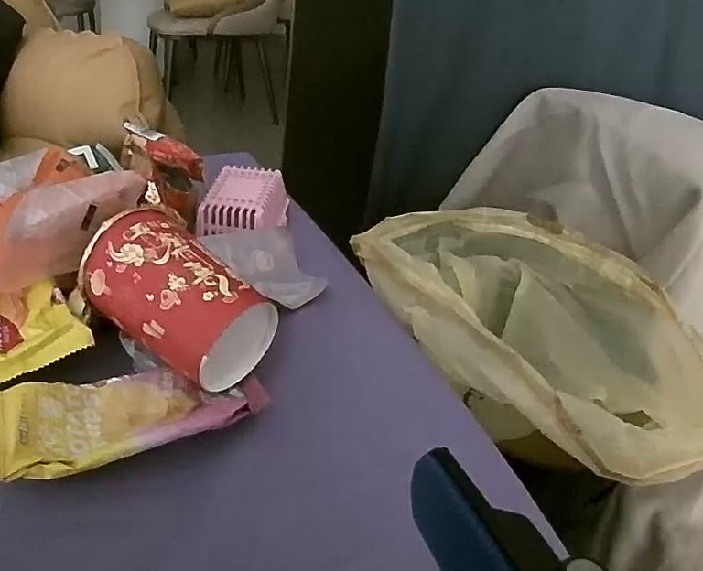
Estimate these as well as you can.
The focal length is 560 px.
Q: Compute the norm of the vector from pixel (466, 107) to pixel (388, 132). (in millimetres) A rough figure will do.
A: about 88 mm
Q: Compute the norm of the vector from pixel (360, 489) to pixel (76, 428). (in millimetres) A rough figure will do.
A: about 133 mm
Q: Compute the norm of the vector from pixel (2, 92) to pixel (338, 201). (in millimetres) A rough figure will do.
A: about 474 mm
